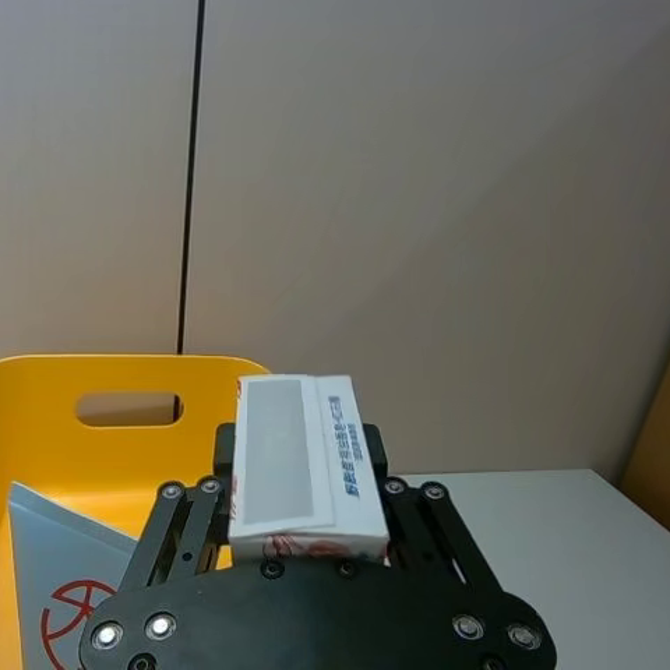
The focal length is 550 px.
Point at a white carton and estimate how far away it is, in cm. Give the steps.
Position in the image: (304, 487)
Edge pixels: (233, 467), (370, 467)
Size in pixels = 370 − 233 = 137 px
Actual size ≈ 3.6 cm
Distance = focal length × actual size / size in pixels = 550 × 3.6 / 137 = 14.5 cm
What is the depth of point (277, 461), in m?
0.144
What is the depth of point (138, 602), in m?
0.112
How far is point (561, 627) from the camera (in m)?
0.365
